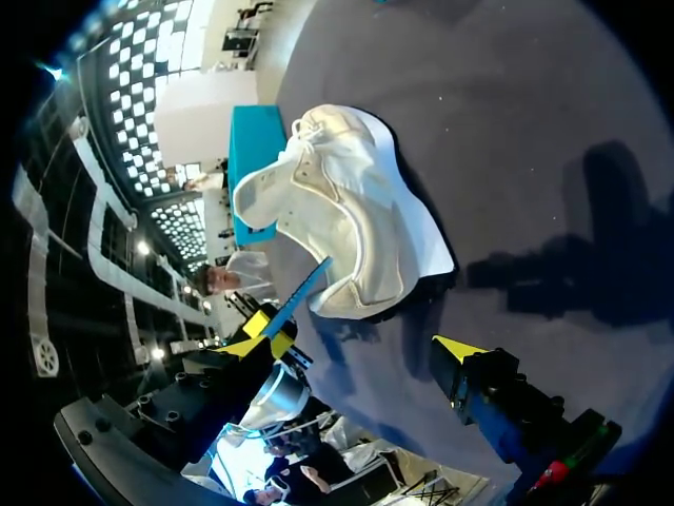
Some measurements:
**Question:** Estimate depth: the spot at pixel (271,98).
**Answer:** approx. 326.2 cm

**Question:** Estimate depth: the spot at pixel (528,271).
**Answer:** approx. 12.7 cm

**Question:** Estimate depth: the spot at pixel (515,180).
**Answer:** approx. 12.2 cm

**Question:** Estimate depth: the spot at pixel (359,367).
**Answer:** approx. 38.8 cm

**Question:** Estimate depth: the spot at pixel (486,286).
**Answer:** approx. 16.2 cm

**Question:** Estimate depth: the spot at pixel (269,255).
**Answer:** approx. 91.9 cm

